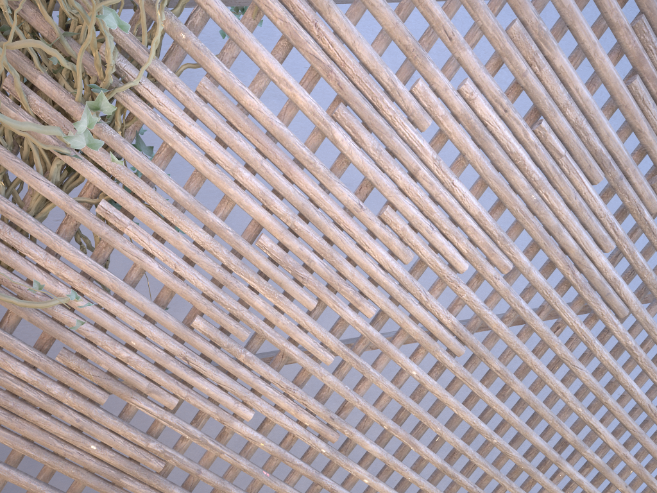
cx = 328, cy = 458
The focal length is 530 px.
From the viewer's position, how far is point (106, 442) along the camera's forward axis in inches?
50.2

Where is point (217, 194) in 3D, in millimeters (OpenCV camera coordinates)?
(-489, -1166, 2333)

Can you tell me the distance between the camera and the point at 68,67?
0.96m

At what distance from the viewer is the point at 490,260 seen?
4.54ft

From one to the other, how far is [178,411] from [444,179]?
1.83m

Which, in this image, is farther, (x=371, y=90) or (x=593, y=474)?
(x=593, y=474)

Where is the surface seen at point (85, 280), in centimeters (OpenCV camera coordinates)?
(-52, -38, 113)

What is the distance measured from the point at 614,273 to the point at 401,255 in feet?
2.13

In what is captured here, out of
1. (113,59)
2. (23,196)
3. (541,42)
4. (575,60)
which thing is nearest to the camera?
(113,59)

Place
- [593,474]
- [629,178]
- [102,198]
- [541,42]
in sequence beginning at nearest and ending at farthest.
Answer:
[102,198], [541,42], [629,178], [593,474]

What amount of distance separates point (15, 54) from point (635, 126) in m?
1.40

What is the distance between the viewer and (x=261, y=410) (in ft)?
4.43

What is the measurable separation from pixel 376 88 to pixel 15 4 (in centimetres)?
69

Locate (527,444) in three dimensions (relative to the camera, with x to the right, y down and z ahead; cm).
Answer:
(117, -8, 312)

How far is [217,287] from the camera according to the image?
1.21m

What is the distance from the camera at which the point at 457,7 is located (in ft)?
3.86

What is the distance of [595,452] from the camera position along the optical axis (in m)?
1.81

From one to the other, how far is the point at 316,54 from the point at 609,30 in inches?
81.3

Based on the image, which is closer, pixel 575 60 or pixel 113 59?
pixel 113 59

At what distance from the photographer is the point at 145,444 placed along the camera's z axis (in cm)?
130

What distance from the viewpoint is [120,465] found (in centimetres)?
130

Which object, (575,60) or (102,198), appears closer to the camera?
(102,198)

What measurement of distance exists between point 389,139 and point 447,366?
0.57 m
